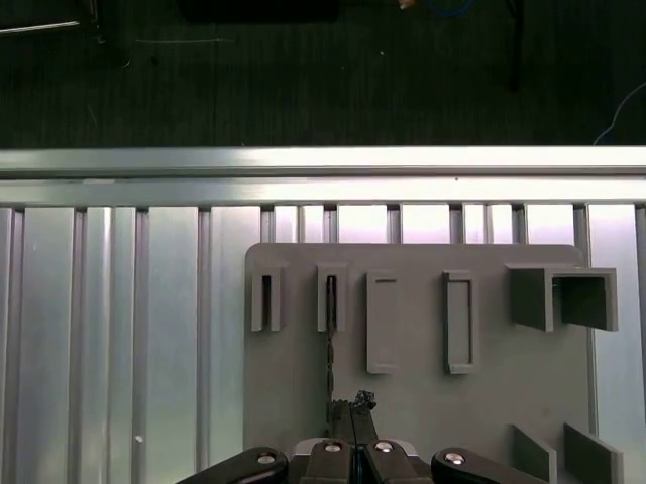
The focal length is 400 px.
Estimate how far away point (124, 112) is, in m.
1.09
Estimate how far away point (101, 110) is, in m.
1.09
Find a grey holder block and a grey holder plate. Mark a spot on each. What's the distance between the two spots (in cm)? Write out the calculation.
Grey holder block: at (596, 463), depth ≈ 21.1 cm
Grey holder plate: at (454, 332), depth ≈ 23.1 cm
Difference across the image ≈ 9.6 cm
Depth difference = 23.1 − 21.1 = 2.0 cm
Straight-line distance = √(difference across the image² + depth difference²) = √(9.6² + 2.0²) = 9.8 cm
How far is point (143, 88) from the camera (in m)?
1.09
